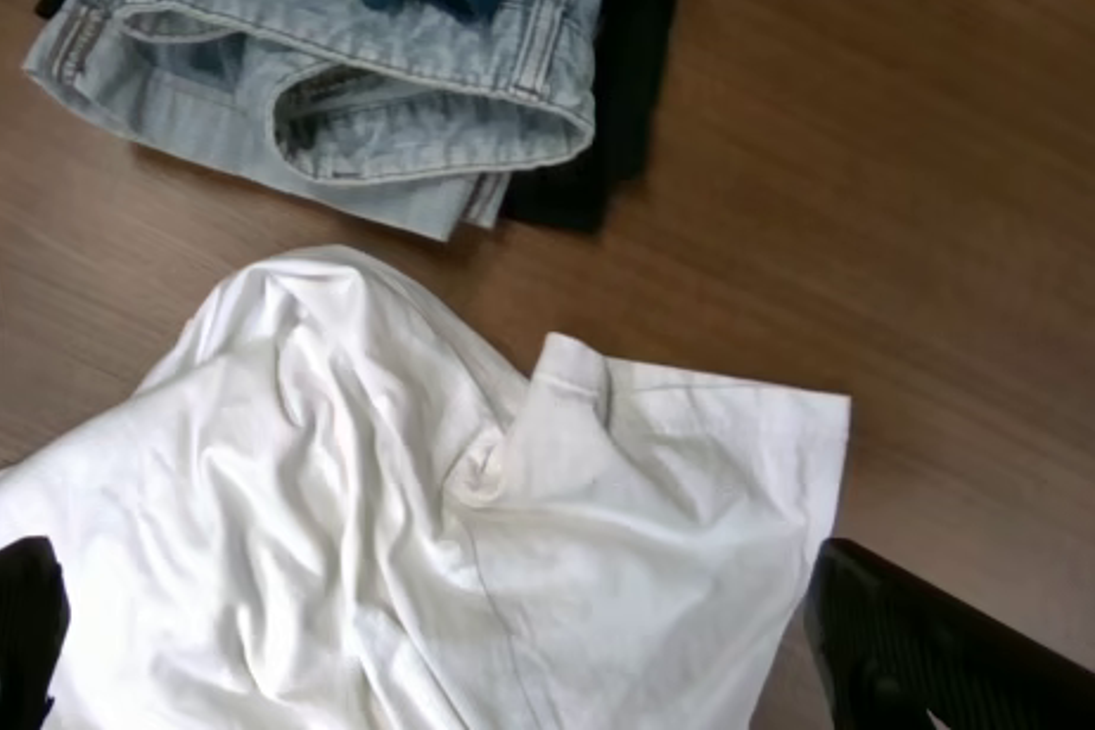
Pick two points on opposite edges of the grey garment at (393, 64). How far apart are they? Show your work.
Physical span ≈ 21.7 cm
Edge pixels: (35, 40), (591, 78)
Span in pixels = √((591 - 35)² + (78 - 40)²) = 557 px
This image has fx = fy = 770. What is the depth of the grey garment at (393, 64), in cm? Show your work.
Distance from the camera = focal length · physical span / span in pixels = 770 · 21.7 / 557 = 30.0 cm
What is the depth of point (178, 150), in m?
0.33
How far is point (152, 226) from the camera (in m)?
0.36
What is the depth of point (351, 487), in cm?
31.2
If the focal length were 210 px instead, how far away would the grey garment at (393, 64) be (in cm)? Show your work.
Distance from the camera = focal length · physical span / span in pixels = 210 · 21.7 / 557 = 8.2 cm
